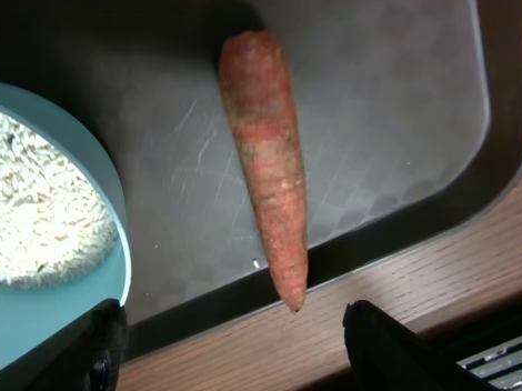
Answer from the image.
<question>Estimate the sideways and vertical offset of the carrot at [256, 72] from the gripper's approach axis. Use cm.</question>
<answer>Shift 0.8 cm right and 5.5 cm up.</answer>
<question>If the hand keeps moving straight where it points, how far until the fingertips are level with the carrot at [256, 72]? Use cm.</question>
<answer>Estimated 5.3 cm.</answer>
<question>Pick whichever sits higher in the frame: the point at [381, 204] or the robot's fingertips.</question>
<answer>The point at [381, 204] is higher in the frame.</answer>
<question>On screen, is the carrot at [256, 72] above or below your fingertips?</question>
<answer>In the image, the carrot at [256, 72] is above the fingertips.</answer>
